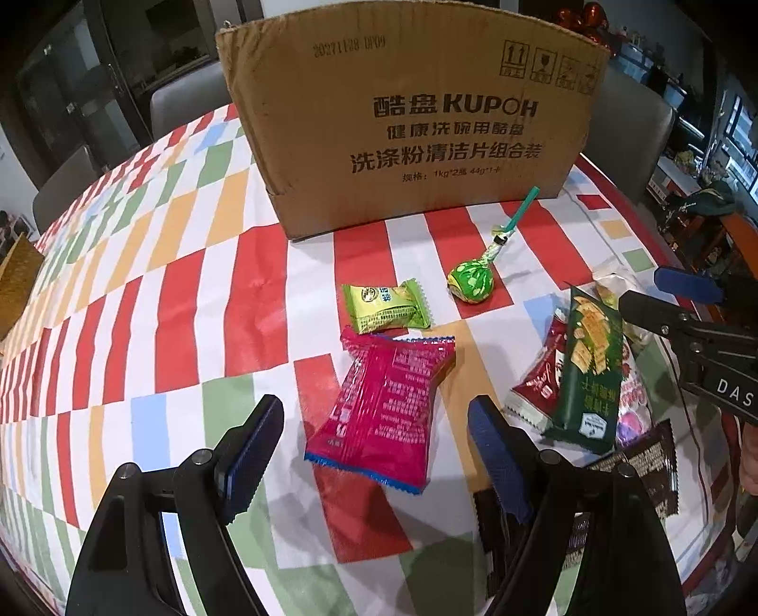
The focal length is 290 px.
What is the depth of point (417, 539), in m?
0.110
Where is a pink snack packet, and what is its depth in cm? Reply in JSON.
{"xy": [389, 408], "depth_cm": 11.9}
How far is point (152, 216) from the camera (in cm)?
24.7
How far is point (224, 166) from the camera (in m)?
0.271
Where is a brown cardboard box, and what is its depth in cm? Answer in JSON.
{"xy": [408, 123], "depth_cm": 13.1}
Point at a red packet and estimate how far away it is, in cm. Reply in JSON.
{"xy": [540, 379], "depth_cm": 12.4}
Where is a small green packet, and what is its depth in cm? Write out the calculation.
Position in the image: (384, 308)
Edge pixels: (346, 309), (427, 303)
Size in the image = √((427 − 346)² + (309 − 303)²) = 81 px
True size ≈ 4.4 cm
Distance from the camera = focal length × true size / size in the image = 290 × 4.4 / 81 = 15.8 cm
